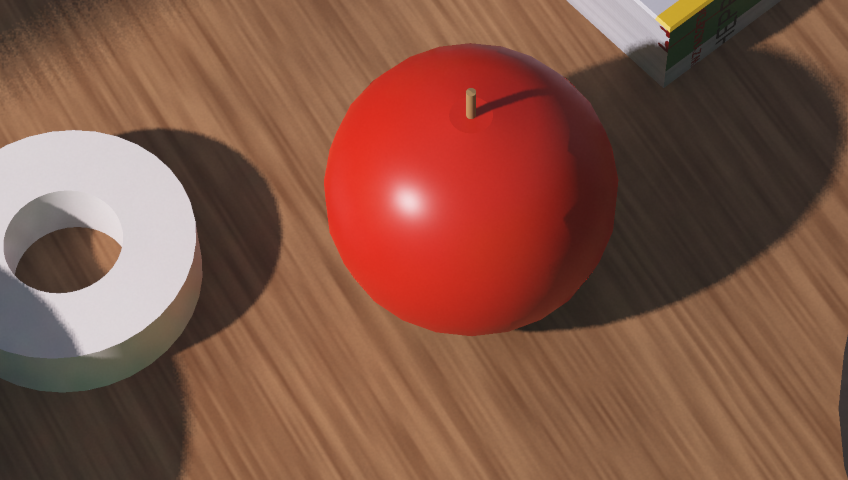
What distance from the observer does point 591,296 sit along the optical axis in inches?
27.04

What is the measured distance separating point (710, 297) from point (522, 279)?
73 millimetres

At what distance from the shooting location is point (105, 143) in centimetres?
69.2

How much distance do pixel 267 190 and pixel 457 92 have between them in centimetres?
8.9

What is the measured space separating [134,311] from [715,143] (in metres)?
0.171

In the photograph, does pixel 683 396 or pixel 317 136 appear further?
pixel 317 136

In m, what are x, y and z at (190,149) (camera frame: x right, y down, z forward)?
(-0.066, -0.025, 0.713)

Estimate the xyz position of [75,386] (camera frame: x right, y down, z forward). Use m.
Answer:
(-0.092, 0.039, 0.672)

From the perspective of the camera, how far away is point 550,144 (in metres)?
0.634

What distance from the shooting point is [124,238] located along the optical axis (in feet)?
2.219

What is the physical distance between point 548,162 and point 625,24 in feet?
0.319

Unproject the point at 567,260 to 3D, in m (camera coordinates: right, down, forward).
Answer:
(0.036, 0.005, 0.640)

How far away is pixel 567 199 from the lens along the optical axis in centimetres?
63.4

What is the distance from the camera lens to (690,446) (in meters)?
0.663

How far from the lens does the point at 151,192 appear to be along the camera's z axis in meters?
0.684

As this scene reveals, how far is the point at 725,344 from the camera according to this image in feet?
2.227

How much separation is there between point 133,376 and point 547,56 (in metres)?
0.153

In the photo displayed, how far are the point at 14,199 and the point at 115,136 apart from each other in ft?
0.108

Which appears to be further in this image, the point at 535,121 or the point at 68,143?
the point at 68,143

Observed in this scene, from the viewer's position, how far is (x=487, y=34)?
2.402ft

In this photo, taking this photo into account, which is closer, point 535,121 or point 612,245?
point 535,121
